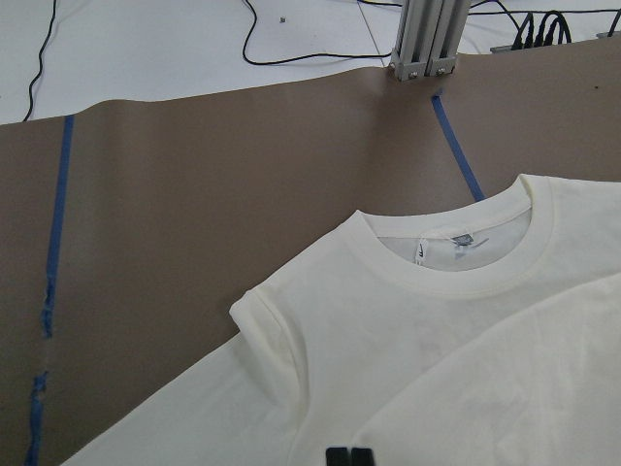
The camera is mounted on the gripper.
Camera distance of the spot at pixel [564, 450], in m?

0.311 m

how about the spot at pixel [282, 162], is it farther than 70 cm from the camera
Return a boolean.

false

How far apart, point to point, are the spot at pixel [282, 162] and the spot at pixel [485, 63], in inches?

10.8 in

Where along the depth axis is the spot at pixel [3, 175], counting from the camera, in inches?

17.9 in

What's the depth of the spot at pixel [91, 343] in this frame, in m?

0.363 m

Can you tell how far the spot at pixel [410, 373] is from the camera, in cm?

34.2 cm

